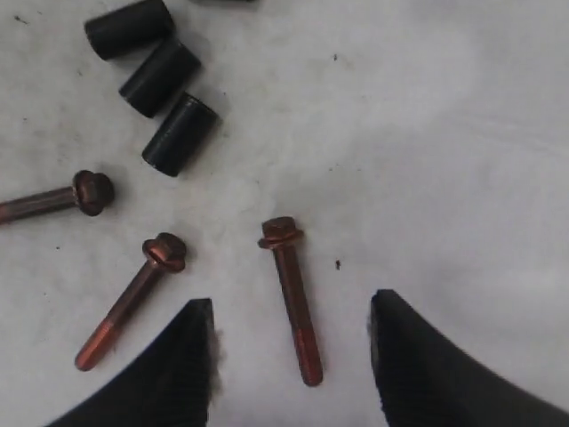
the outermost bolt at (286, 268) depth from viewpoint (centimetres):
19
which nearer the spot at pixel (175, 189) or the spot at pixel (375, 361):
spot at pixel (375, 361)
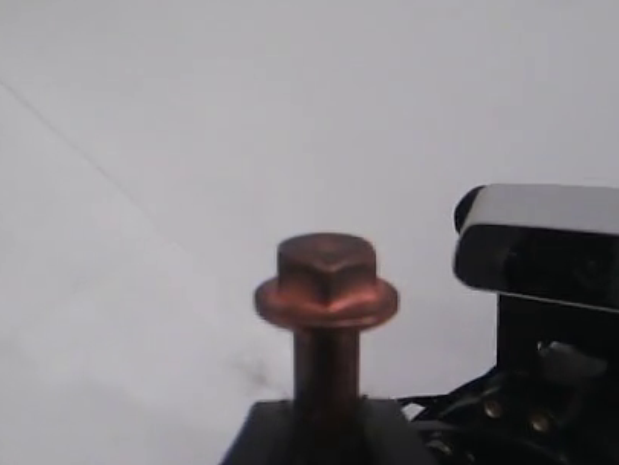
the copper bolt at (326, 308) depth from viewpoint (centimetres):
10
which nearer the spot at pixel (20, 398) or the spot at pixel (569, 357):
spot at pixel (569, 357)
